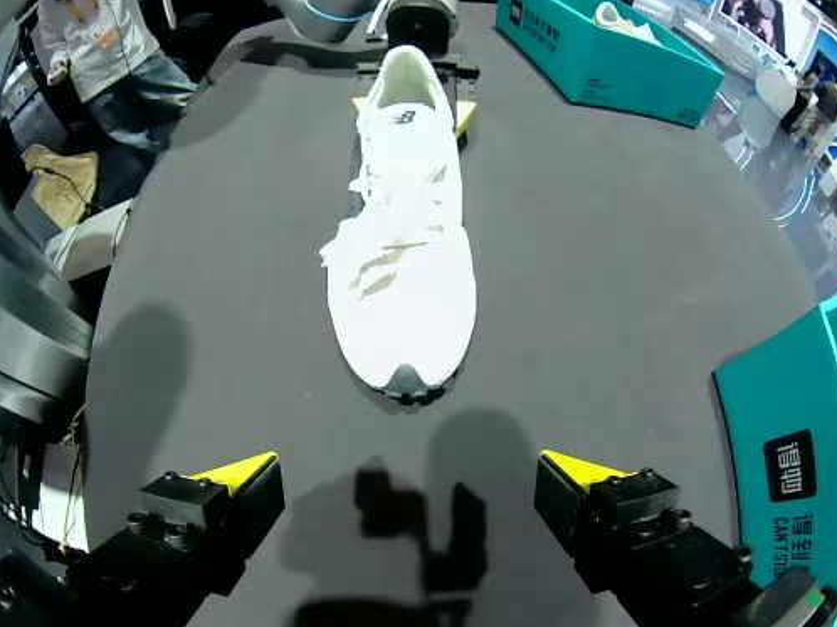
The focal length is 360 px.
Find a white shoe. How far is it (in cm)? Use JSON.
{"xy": [399, 247], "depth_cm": 21.7}
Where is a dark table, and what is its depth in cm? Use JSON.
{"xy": [621, 231], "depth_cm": 30.6}
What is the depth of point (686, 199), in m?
0.332
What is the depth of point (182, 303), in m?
0.283
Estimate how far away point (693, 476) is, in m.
0.209
